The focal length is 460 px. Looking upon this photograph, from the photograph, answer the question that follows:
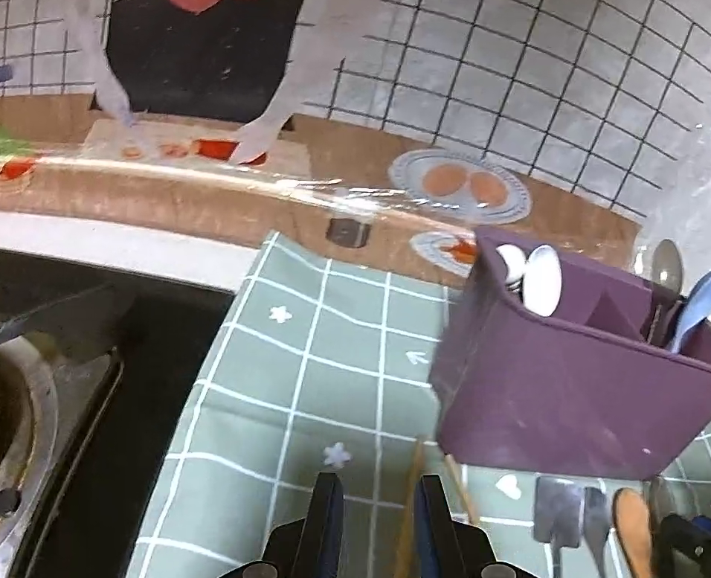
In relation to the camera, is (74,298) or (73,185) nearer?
(74,298)

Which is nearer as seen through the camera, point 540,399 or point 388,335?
point 540,399

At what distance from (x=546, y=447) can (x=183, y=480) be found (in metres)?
0.192

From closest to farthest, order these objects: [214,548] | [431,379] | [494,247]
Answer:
[214,548]
[494,247]
[431,379]

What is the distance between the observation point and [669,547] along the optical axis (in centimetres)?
20.6

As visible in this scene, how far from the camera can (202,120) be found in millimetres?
337

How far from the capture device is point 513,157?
33.5 cm

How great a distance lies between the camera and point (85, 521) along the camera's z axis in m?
0.159

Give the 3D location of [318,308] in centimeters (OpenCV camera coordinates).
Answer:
(-2.6, 1.3, 32.2)

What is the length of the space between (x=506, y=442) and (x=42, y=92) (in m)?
0.463

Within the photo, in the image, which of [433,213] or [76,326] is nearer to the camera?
[76,326]

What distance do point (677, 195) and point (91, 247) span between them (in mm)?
502

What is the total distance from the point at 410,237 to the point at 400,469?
196mm

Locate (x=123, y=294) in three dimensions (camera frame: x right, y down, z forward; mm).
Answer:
(-162, -1, 291)

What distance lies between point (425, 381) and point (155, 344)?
17.4 centimetres

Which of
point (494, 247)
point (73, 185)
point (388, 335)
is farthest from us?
point (73, 185)

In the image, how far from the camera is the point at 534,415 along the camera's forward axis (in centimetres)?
21.5

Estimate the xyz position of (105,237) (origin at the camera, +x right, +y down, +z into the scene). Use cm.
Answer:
(-21.3, -5.1, 35.1)

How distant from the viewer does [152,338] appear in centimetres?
26.3

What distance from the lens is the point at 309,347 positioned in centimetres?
28.8

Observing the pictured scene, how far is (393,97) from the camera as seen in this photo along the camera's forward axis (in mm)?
320

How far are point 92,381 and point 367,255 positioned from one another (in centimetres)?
23.4

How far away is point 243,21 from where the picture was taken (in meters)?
0.293
